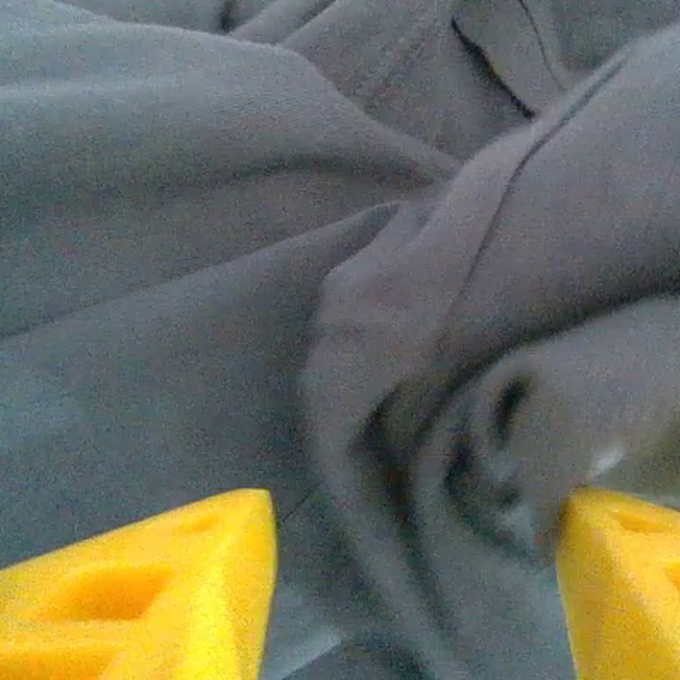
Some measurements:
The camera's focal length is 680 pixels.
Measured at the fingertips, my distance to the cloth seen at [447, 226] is 43 mm.
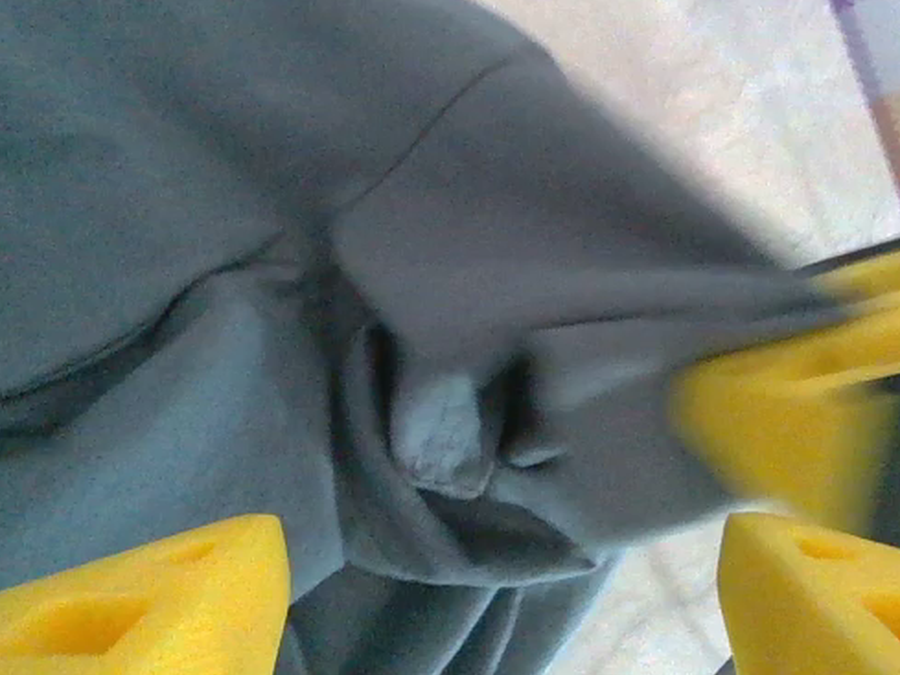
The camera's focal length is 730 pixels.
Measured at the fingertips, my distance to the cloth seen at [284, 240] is 150 mm.
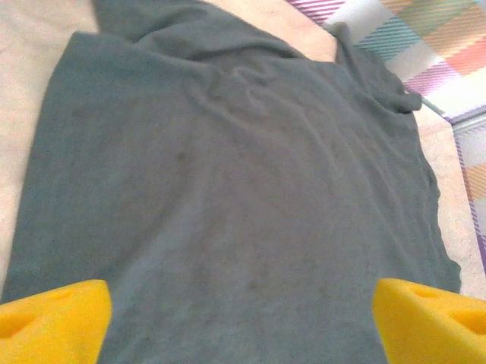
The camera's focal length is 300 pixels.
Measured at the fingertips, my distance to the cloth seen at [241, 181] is 230 mm.
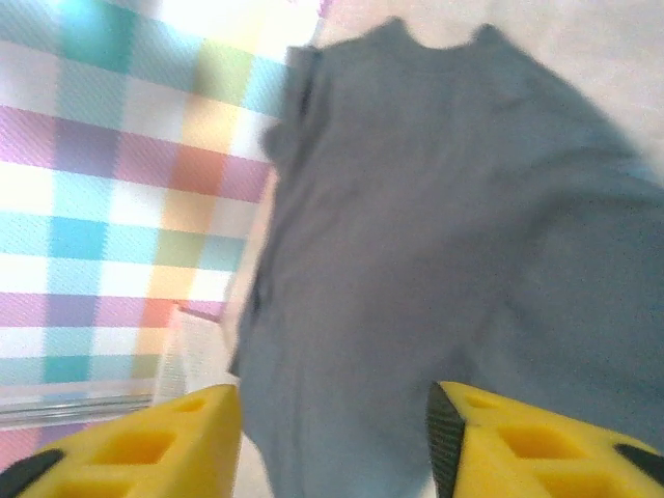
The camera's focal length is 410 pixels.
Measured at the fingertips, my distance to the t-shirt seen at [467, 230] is 281 mm.
